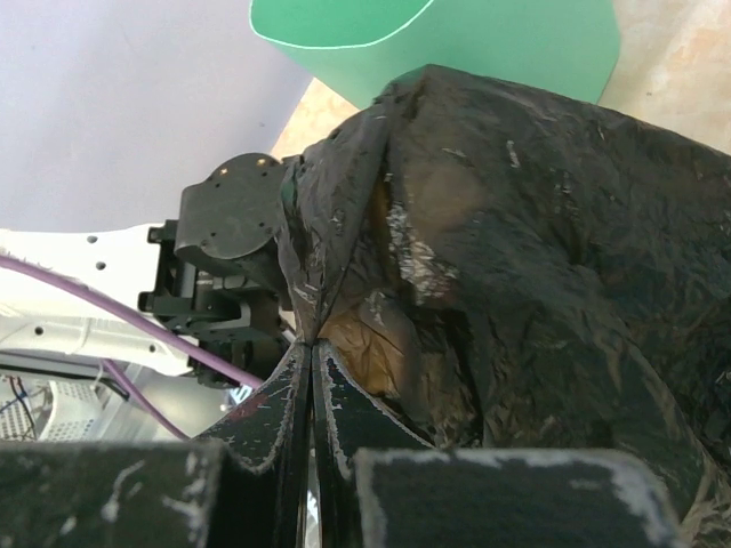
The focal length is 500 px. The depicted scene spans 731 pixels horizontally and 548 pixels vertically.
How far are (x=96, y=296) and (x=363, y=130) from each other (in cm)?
20.6

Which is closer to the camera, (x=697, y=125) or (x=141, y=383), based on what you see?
(x=697, y=125)

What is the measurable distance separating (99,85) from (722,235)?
0.68 metres

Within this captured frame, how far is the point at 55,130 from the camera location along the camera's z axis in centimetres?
61.5

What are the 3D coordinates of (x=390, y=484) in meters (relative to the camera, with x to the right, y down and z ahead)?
(0.002, 0.014, 0.032)

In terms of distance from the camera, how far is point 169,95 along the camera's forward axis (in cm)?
68.8

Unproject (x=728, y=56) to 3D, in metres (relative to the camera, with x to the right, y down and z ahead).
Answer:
(0.298, -0.179, 0.430)

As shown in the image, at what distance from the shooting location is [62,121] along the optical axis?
61.5cm

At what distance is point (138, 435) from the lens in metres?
0.78

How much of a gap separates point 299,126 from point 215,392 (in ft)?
1.35

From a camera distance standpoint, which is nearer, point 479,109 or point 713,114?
point 479,109

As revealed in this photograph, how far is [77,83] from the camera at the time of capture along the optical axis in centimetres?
60.6

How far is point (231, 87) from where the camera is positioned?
0.74 metres

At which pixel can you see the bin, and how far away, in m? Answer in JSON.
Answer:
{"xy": [481, 34], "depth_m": 0.318}

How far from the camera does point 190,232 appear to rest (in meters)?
0.24

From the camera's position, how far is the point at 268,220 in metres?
0.23

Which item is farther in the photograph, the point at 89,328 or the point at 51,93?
the point at 51,93

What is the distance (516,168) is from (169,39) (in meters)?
0.61
